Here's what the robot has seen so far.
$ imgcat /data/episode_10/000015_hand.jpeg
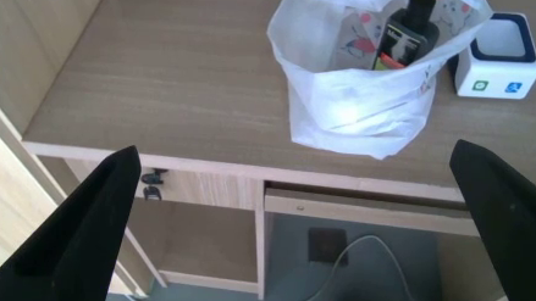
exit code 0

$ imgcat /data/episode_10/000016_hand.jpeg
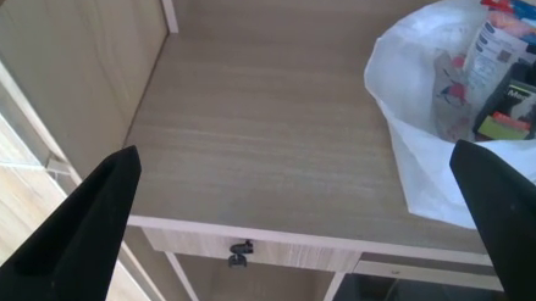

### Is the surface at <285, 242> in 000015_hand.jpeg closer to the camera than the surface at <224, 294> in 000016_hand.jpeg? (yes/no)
No.

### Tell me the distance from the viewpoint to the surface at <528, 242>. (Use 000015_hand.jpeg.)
Roughly 3.7 in.

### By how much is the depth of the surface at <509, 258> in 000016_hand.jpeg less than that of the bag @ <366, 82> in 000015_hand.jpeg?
12.9 in.

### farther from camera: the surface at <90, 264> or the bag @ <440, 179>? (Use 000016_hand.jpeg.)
The bag @ <440, 179>.

